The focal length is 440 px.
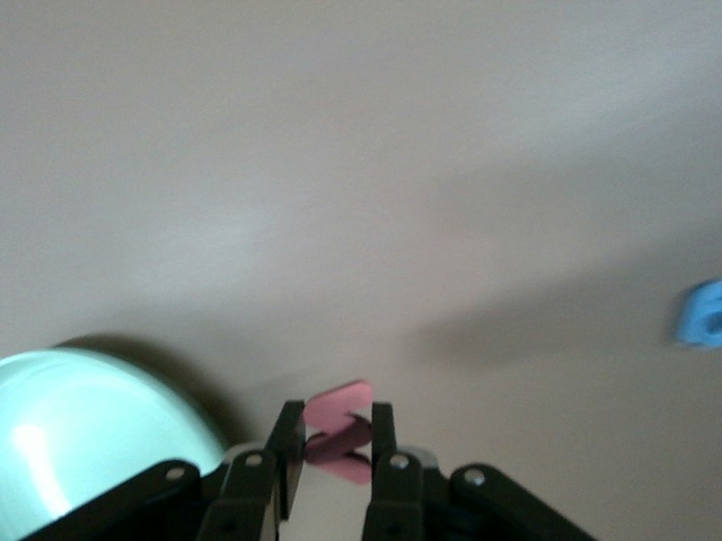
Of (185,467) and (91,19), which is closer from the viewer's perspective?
(185,467)

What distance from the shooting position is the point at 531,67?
0.212 meters

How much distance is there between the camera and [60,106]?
9.73 inches

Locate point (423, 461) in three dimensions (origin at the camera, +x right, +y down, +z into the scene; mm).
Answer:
(18, 56, 132)

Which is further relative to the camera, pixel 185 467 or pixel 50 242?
pixel 50 242

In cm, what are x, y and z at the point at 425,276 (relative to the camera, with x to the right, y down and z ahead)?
(3.3, 0.1, 23.4)

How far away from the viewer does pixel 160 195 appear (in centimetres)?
24.7

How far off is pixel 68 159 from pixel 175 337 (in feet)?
0.395

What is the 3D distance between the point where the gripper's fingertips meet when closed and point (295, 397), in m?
0.096

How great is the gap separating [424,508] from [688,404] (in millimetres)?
197

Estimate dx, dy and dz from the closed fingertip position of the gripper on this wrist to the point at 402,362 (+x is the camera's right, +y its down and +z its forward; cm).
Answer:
(3.1, -1.4, 7.9)

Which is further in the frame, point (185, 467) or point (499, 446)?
point (499, 446)

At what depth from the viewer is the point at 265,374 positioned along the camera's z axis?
0.255 meters

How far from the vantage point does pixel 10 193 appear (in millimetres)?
260

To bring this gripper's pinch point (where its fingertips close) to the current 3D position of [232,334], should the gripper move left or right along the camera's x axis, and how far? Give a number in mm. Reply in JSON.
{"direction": "left", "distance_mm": 66}

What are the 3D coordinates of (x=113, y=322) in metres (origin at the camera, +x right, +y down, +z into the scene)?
(-0.152, 0.029, 0.263)

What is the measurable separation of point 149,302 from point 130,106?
11.2 centimetres

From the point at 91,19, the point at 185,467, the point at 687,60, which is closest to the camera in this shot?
the point at 185,467

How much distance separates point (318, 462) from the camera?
5.71 inches

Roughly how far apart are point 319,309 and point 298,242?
0.127ft

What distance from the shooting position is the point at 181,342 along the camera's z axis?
0.849 ft

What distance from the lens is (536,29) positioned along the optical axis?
0.687 feet

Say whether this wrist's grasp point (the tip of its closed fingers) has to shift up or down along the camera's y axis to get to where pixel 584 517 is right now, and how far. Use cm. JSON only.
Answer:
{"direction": "down", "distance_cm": 7.4}

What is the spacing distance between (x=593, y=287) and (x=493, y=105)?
10.6cm

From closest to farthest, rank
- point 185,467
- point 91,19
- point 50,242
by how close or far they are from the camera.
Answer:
point 185,467, point 91,19, point 50,242

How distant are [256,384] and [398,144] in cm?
15.8

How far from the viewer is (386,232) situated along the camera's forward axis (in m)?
0.234
